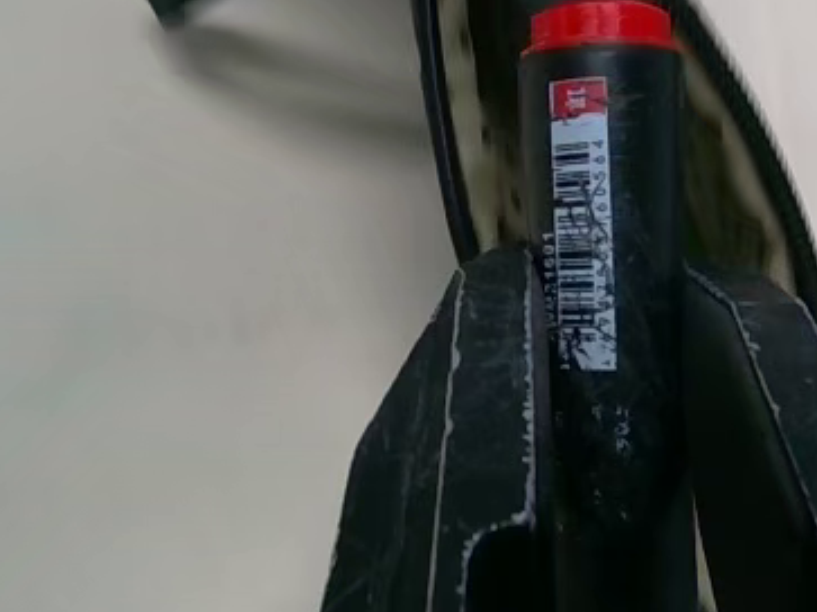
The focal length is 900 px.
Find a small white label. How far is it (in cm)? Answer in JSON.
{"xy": [581, 246], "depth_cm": 9.1}
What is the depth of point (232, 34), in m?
0.182
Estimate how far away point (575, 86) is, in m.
0.094
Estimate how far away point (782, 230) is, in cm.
12.8
